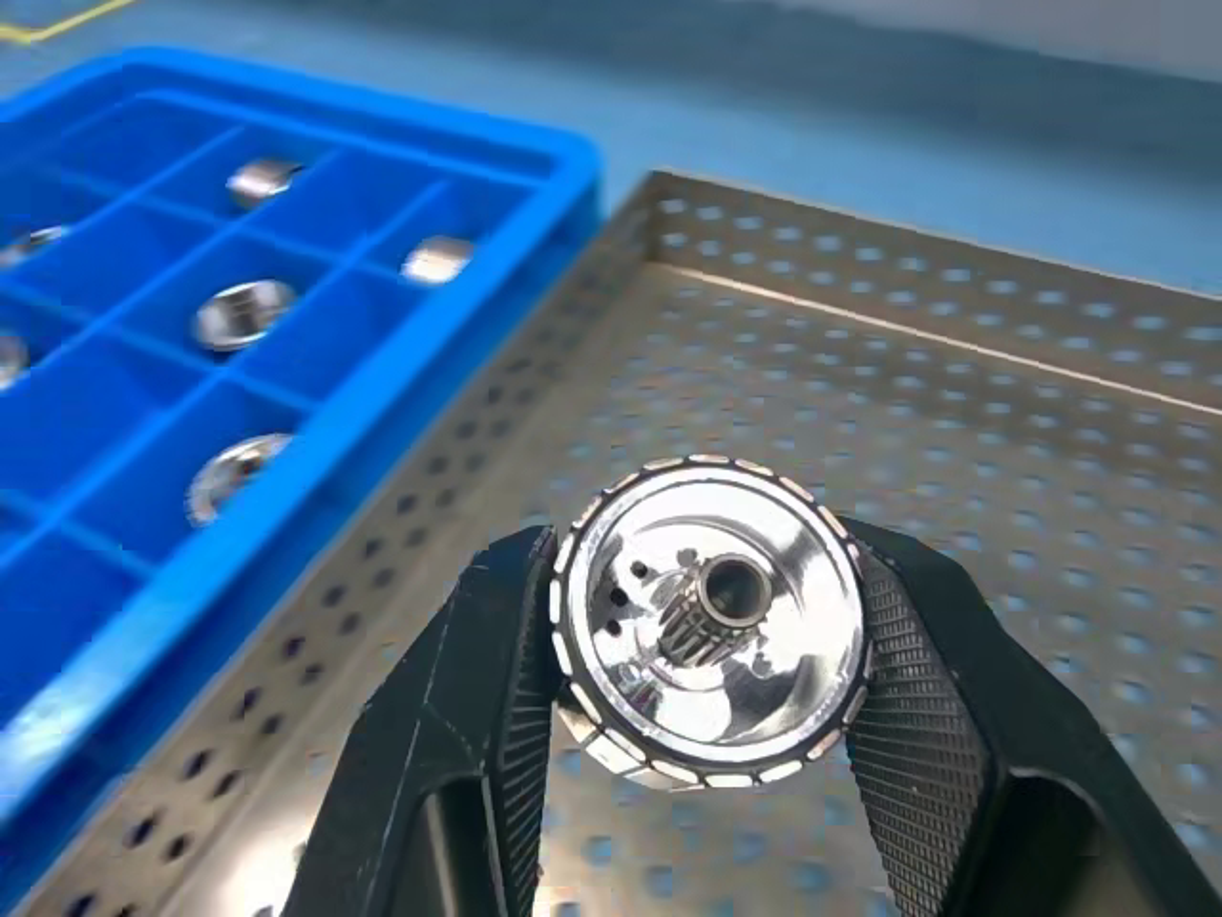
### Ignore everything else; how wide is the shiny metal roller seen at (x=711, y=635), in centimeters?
approx. 3.5 cm

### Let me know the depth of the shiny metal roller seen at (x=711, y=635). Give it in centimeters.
approx. 8.6 cm

